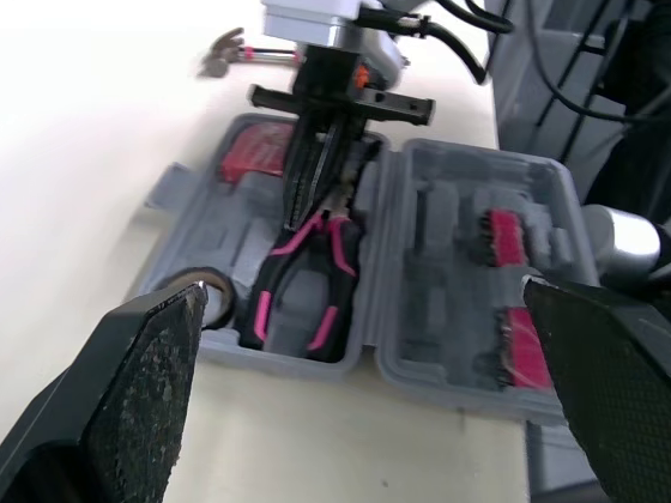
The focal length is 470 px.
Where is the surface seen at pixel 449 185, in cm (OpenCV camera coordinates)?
(7.8, -4.6, 32.7)

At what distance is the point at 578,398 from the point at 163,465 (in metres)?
0.072

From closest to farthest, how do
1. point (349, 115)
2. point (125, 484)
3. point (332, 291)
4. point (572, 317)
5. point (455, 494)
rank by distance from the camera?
point (125, 484), point (572, 317), point (455, 494), point (332, 291), point (349, 115)

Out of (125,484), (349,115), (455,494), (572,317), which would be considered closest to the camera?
(125,484)

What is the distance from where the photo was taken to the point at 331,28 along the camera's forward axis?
22.9 centimetres

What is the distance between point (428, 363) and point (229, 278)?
0.112m

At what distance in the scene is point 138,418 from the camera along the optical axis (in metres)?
0.066

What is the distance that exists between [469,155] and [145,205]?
22.1 cm

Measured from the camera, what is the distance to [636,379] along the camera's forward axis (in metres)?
0.068

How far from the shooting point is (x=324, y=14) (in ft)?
0.734

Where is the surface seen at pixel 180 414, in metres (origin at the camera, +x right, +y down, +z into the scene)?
(-0.028, 0.030, 0.084)

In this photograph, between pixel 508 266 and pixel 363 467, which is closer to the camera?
pixel 363 467

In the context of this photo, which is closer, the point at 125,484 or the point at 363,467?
the point at 125,484

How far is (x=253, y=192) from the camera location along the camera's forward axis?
30.2 cm

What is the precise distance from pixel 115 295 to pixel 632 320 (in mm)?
247

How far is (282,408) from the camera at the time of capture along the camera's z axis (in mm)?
220

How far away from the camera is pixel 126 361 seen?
0.064 meters

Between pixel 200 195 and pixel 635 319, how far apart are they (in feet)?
0.868

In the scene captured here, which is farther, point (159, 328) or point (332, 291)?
point (332, 291)

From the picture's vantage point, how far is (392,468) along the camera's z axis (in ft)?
0.678

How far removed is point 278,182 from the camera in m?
0.307

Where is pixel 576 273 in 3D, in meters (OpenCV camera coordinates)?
(0.139, 0.013, 0.275)

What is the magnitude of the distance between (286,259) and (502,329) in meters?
0.119
